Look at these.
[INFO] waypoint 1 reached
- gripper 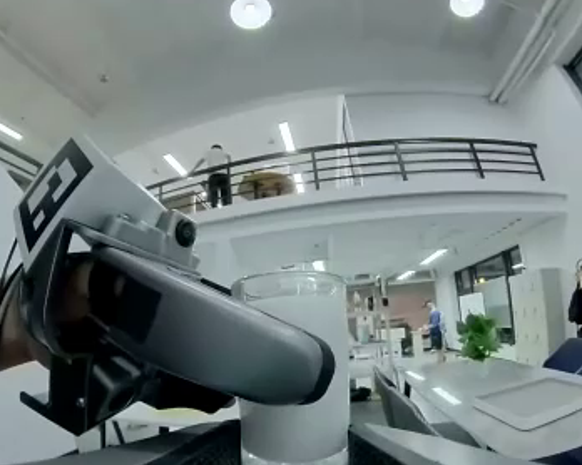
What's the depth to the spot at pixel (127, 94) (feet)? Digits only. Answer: 14.3
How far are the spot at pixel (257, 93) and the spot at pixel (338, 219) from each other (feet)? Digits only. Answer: 9.3
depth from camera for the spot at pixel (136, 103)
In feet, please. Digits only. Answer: 14.7
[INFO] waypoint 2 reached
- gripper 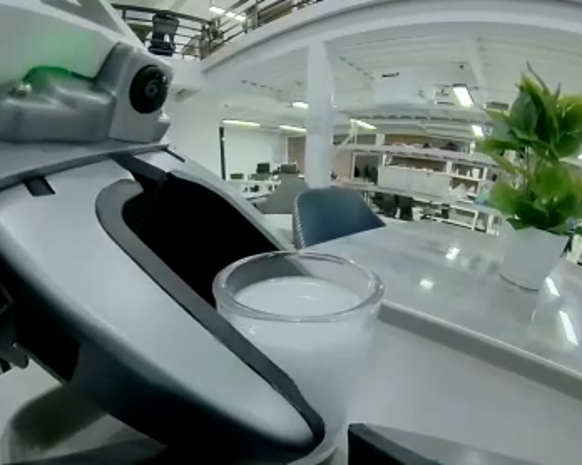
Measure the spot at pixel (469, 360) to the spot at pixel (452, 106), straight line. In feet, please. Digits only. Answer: 8.6
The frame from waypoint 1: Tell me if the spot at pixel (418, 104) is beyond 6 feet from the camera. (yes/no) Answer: Yes
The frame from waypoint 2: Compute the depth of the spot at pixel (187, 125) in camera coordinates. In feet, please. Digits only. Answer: 17.5
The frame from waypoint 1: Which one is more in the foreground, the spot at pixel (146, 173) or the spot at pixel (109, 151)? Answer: spot at pixel (109, 151)
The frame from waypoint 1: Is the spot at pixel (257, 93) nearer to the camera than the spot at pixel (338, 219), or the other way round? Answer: spot at pixel (338, 219)
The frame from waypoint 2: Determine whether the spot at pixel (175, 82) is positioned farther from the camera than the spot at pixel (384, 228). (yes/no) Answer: Yes
